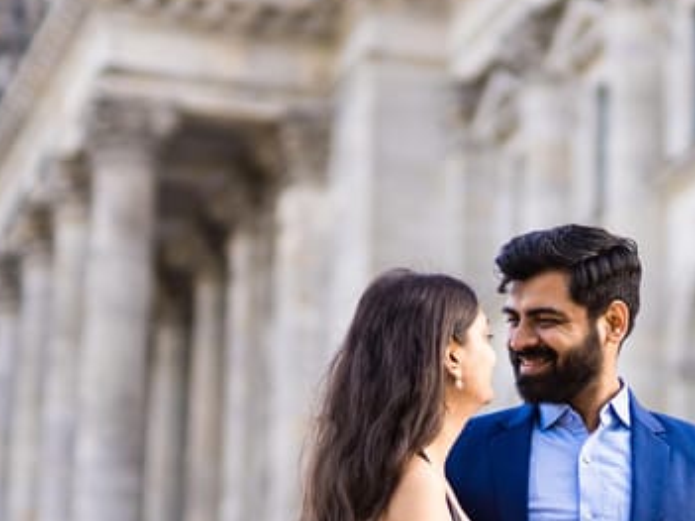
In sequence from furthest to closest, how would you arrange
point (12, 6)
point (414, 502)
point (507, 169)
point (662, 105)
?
point (12, 6)
point (507, 169)
point (662, 105)
point (414, 502)

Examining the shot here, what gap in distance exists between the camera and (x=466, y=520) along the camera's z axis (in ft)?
16.9

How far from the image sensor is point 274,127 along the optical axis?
44691 millimetres

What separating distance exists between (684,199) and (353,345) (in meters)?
29.2

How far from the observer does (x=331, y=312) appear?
43.0m

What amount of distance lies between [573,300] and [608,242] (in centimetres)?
14

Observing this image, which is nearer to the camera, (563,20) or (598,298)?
(598,298)

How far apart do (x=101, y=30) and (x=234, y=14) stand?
2253mm

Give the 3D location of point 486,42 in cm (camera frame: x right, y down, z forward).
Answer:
(215, -338, 4041)

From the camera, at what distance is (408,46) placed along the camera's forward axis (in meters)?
42.1

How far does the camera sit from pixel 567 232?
5381 mm

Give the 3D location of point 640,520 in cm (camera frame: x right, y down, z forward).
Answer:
(61, 54, 539)

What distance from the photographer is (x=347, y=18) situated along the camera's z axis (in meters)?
42.9

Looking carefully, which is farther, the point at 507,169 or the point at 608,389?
the point at 507,169

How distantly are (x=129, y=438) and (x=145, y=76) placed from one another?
19.7ft

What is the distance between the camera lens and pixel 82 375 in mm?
43987

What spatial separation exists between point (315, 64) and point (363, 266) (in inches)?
196

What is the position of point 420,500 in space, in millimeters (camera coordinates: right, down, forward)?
(138, 451, 4938)

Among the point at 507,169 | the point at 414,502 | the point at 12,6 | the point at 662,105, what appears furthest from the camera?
the point at 12,6

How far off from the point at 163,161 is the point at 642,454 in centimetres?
4299

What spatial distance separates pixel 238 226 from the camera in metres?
49.2

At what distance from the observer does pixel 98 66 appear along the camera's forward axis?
144ft

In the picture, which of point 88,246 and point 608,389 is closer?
point 608,389
